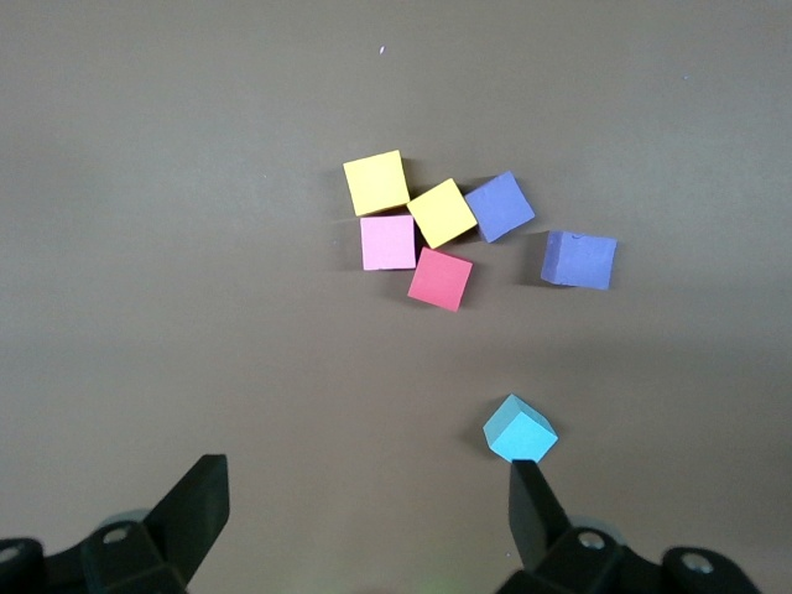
Input: Swinging the camera left or right would put the purple block located at (x=578, y=260) farther from the centre of view. Which is it?
Output: left
Input: For an arm entering from the right edge of the camera's view, which of the red-pink block located at (x=441, y=277) or the purple block located at (x=578, y=260) is first in line?
Output: the purple block
Input: Which border of the image, right or left, is nearer to the blue block located at (x=517, y=433)?
Output: right
Input: If y counts upward from the bottom of the image, does min(y of the blue block located at (x=517, y=433), y of the purple block located at (x=578, y=260)) equal the y of the blue block located at (x=517, y=433)?
Output: yes
